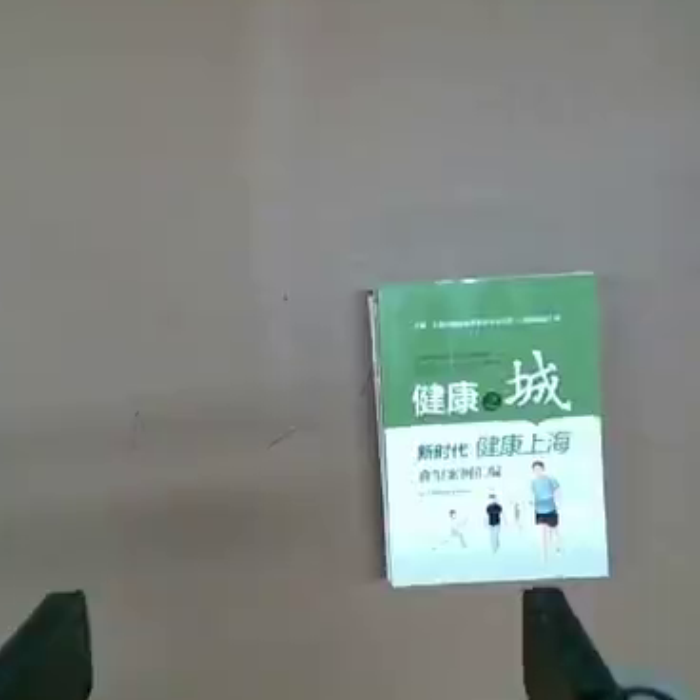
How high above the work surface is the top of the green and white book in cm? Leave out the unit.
4.4
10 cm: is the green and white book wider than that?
Yes.
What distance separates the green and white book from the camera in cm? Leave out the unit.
58.2
